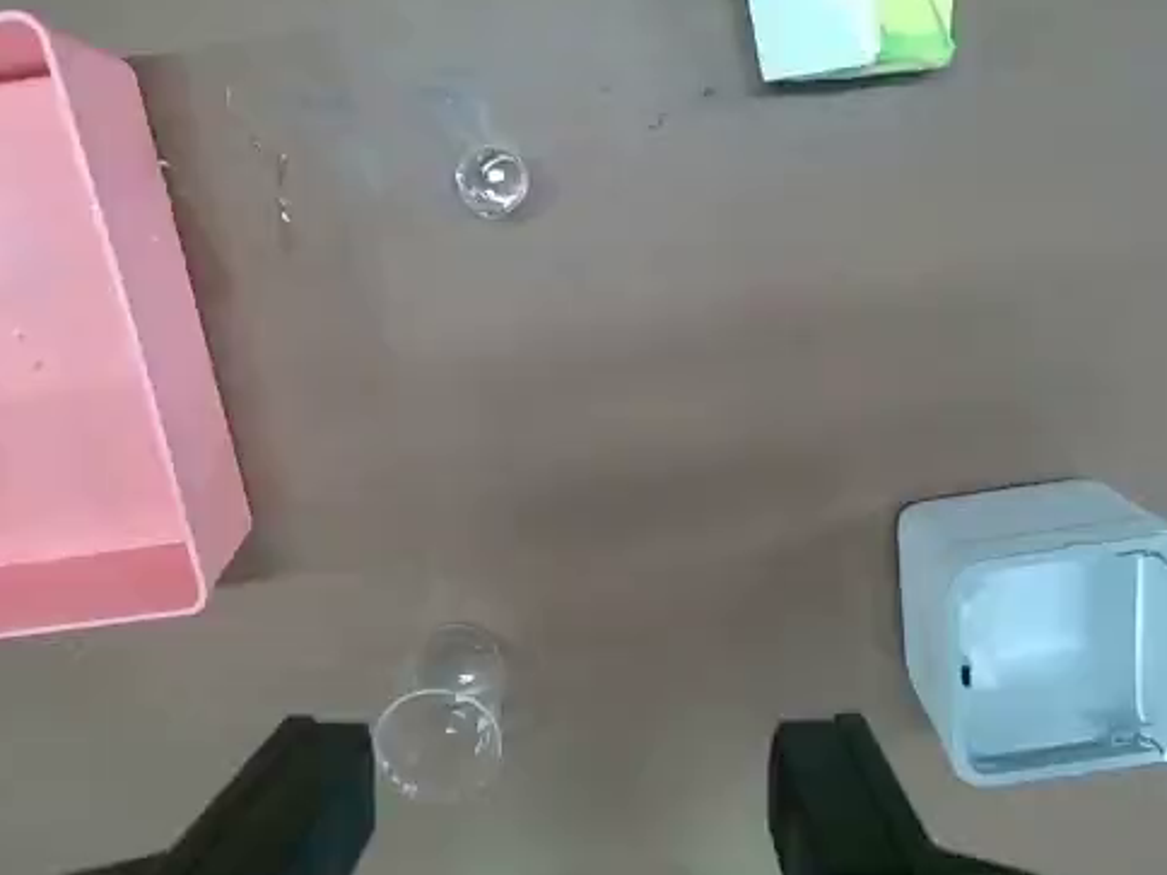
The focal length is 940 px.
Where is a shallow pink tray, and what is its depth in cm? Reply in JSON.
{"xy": [54, 488], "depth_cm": 60.9}
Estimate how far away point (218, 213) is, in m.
0.566
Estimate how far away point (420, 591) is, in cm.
64.0
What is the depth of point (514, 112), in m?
0.555
